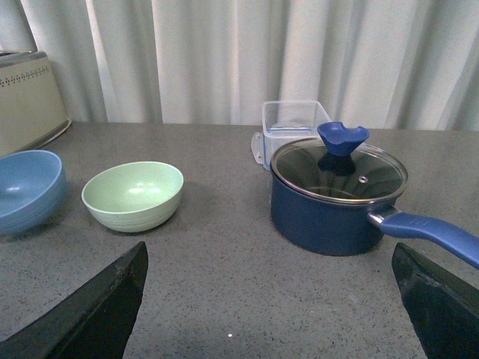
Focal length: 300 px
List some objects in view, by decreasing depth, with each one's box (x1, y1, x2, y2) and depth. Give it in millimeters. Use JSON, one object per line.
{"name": "clear plastic container", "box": [251, 100, 331, 171], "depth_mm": 731}
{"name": "white curtain", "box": [0, 0, 479, 130], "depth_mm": 666}
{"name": "beige toaster", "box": [0, 52, 70, 156], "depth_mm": 624}
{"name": "light green bowl", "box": [82, 162, 183, 233], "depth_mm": 459}
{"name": "blue bowl", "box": [0, 150, 67, 235], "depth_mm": 452}
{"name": "blue cooking pot", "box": [271, 122, 479, 269], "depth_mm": 312}

